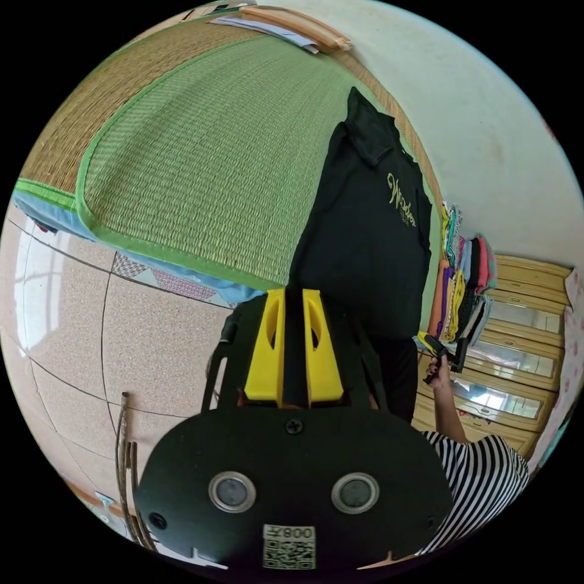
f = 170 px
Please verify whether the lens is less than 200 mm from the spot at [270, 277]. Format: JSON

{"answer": true}

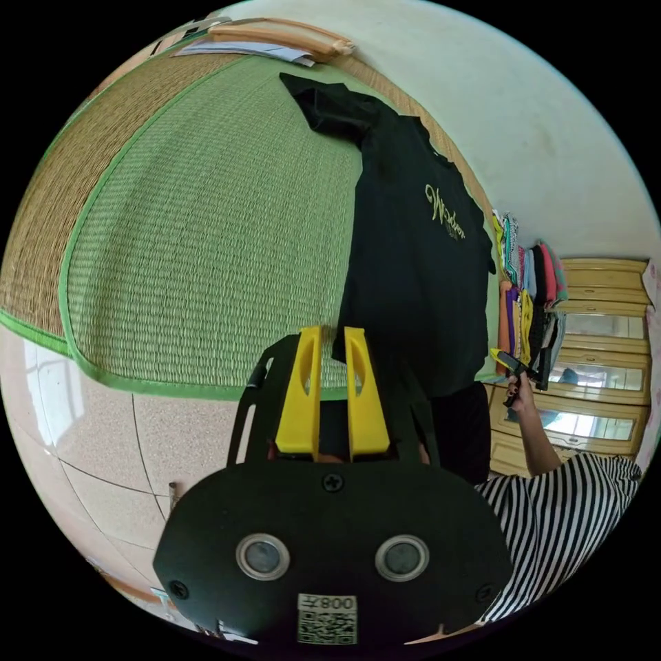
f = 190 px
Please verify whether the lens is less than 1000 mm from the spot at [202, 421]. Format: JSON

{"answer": true}

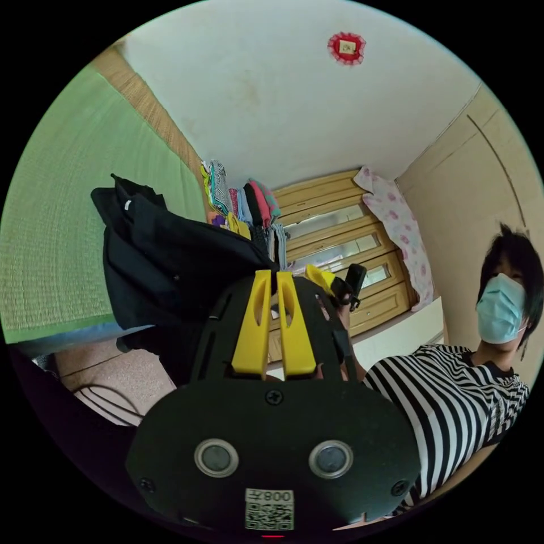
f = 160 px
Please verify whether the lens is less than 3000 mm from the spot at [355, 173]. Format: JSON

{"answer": true}

